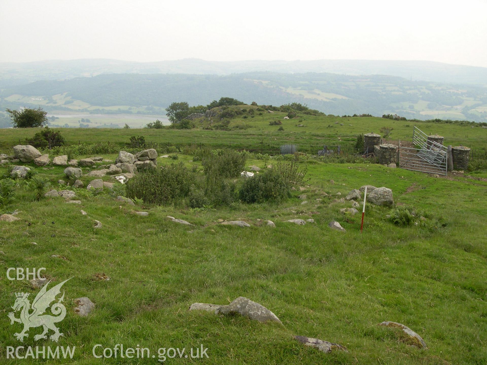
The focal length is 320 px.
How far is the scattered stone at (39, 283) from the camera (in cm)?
644.1
